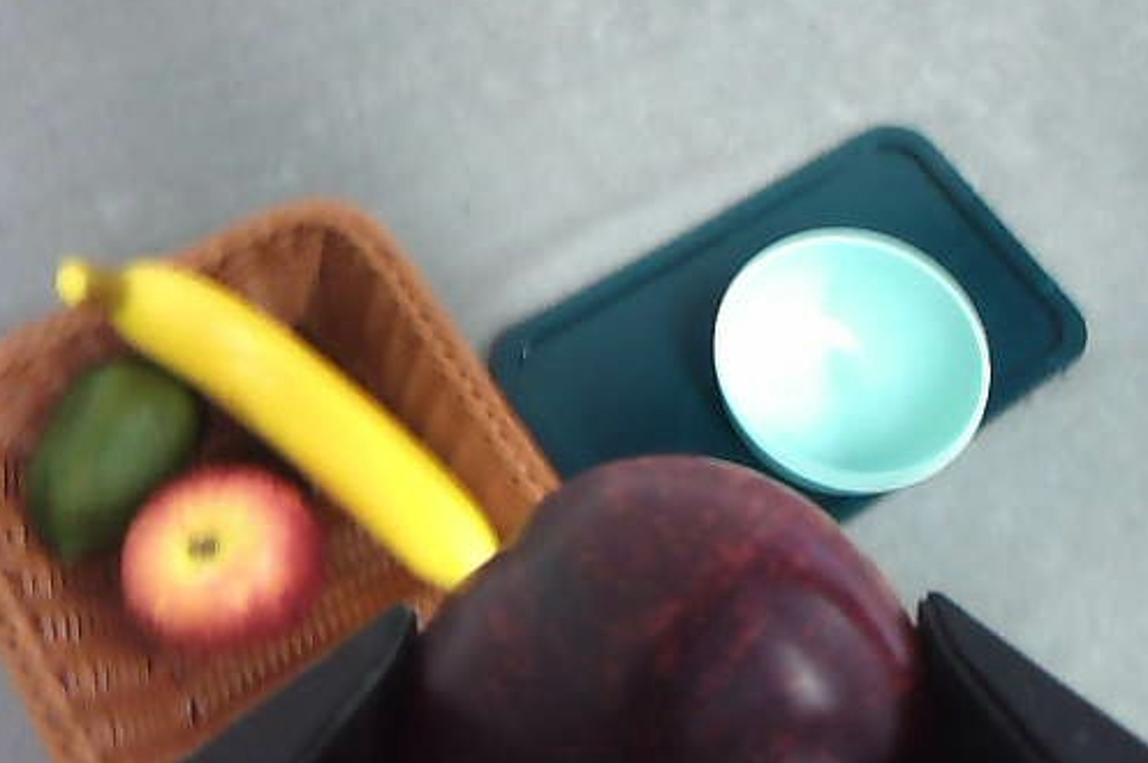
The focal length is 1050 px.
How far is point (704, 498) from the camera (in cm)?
10.8
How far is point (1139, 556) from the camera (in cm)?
49.4
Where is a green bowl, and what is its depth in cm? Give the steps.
Location: (852, 361)
Edge pixels: (852, 227), (852, 495)
Apparent span = 495 − 227 = 268 px
Physical span ≈ 12.3 cm
Depth = focal length × physical span / apparent span = 1050 × 12.3 / 268 = 48.2 cm
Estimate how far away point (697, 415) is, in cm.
49.8
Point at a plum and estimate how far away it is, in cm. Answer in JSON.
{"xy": [672, 697], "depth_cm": 9.3}
